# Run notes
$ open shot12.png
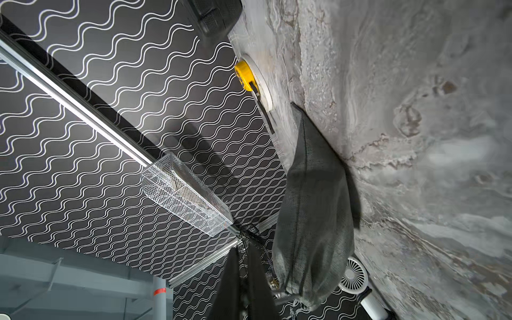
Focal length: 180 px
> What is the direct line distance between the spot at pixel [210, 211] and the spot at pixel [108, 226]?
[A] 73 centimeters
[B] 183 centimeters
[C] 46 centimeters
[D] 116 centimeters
C
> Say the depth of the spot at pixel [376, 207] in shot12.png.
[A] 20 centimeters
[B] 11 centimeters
A
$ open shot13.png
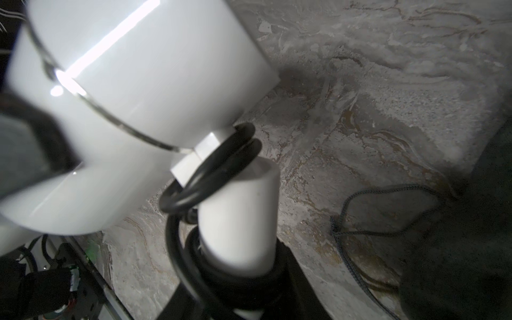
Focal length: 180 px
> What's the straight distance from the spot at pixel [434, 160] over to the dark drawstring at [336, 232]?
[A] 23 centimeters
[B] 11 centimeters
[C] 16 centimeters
B
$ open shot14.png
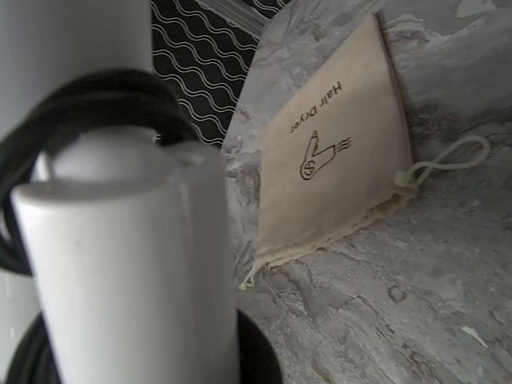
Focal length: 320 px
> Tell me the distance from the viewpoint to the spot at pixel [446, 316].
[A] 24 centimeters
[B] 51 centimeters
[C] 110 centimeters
A
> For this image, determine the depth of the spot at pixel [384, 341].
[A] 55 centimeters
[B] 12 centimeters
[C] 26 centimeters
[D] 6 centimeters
C
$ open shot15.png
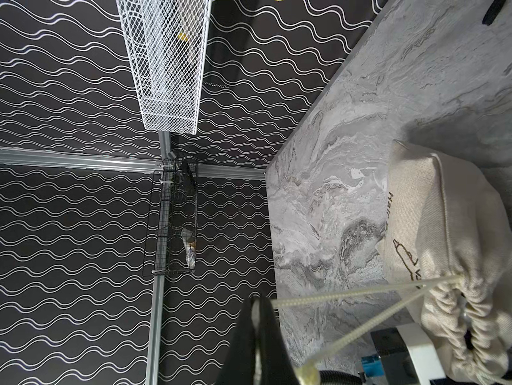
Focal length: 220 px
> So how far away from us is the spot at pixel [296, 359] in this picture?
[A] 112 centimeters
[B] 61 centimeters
B
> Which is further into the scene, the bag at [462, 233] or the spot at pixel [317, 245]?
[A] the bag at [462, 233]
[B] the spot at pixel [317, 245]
B
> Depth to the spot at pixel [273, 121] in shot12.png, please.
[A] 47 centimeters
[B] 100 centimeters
A
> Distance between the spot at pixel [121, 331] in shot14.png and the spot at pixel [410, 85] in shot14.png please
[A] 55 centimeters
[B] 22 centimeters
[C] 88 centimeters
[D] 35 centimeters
D
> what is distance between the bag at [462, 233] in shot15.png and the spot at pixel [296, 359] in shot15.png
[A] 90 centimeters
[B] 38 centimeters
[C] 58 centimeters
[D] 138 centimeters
C
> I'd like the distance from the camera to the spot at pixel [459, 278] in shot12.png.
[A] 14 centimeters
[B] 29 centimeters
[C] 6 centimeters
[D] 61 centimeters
A
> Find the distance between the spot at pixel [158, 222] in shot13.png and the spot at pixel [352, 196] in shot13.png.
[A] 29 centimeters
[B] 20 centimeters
A
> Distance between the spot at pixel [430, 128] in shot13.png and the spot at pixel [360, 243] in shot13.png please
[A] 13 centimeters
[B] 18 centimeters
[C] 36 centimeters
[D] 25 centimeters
A
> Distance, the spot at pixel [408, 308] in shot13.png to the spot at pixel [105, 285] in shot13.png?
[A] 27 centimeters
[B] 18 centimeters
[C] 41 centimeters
C
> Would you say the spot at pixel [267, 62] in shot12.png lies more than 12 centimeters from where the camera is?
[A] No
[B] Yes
B
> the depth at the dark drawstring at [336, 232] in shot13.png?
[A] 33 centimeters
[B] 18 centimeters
B
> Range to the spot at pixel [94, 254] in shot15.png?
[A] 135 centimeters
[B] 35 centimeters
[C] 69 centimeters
C
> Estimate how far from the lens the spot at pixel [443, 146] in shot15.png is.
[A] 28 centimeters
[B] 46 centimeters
A
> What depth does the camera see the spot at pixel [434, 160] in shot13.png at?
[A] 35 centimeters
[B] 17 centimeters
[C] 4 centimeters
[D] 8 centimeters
B
